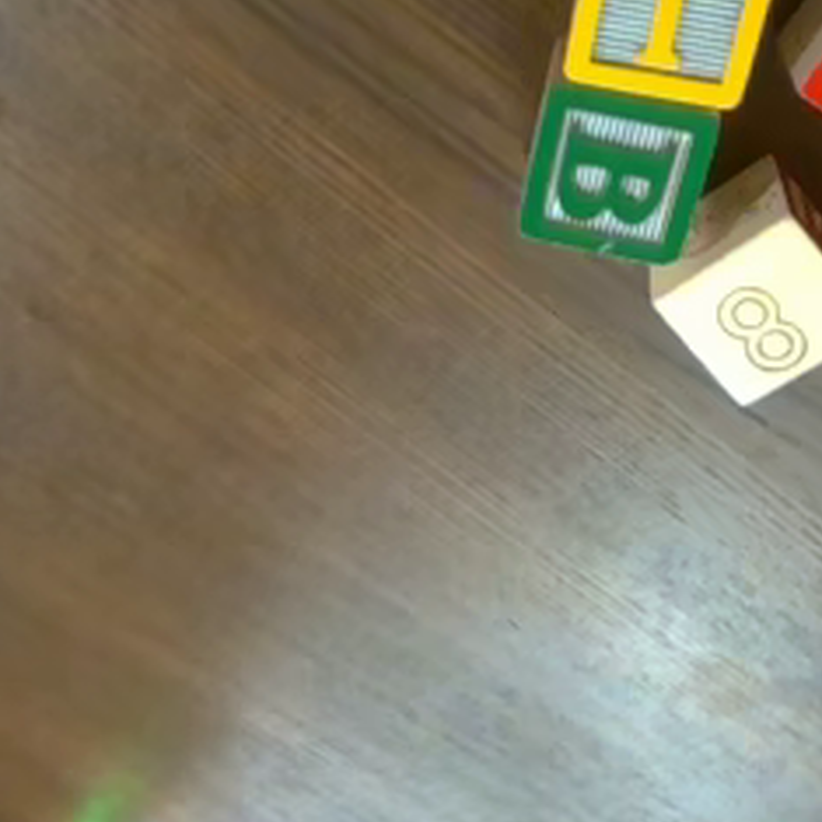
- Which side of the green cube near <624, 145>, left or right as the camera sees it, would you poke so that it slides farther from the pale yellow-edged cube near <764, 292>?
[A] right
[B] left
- [A]
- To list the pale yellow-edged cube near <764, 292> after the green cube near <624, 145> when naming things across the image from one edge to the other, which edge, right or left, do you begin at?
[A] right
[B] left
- [B]
